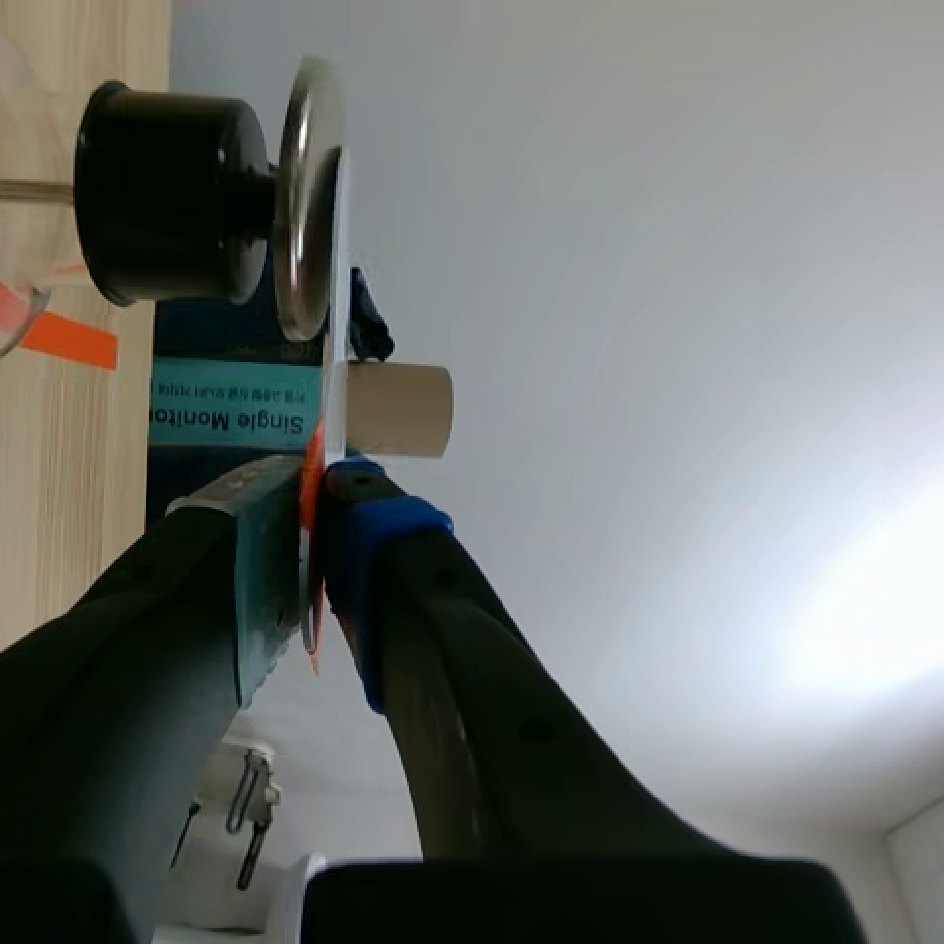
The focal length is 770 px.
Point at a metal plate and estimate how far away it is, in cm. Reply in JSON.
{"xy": [305, 246], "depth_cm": 12.5}
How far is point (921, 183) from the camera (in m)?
0.91
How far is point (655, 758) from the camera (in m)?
2.05
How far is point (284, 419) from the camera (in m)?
0.59
